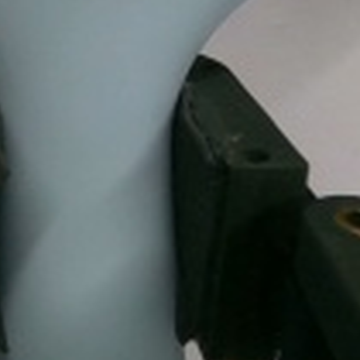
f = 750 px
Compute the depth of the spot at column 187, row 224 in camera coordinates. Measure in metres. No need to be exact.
0.10 m

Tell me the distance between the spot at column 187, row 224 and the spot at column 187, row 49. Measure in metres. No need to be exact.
0.02 m

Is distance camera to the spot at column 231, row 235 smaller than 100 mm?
Yes

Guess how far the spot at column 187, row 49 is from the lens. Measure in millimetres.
97 mm

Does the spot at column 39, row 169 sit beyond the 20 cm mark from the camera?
No

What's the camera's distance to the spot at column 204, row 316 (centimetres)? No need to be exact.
9 cm

